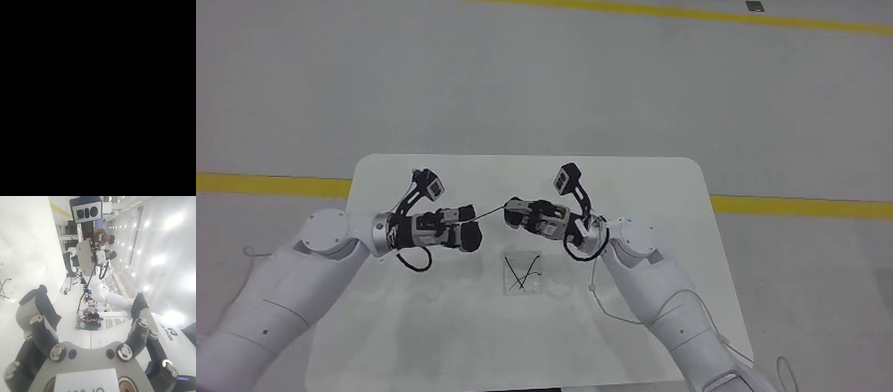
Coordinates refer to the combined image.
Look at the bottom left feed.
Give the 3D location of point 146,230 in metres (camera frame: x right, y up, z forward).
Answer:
(2.450, 3.216, 4.475)

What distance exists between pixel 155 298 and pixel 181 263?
1712 millimetres

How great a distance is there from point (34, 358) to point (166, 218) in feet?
18.52

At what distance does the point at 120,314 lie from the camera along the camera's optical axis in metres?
5.59

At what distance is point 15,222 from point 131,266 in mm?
6015

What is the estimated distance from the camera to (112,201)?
16.254 feet

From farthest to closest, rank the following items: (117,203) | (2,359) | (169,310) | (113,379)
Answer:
(117,203) → (169,310) → (2,359) → (113,379)

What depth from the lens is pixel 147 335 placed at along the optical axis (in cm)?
7.6

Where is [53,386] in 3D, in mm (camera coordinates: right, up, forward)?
(-26, -53, 50)

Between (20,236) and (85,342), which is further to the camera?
(85,342)

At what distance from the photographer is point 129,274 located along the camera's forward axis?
5813 mm

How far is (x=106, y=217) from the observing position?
5521 mm

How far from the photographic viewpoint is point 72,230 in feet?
8.16

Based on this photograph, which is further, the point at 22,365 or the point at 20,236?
the point at 20,236

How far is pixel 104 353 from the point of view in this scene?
0.06 m

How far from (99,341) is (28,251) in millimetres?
467

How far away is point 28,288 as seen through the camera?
31.2 cm
